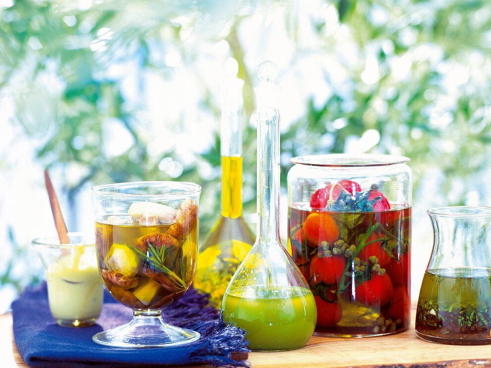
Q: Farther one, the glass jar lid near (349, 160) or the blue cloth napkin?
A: The glass jar lid.
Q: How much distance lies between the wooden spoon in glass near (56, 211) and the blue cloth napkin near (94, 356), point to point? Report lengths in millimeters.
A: 208 millimetres.
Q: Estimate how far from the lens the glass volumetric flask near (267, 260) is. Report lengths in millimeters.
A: 900 millimetres.
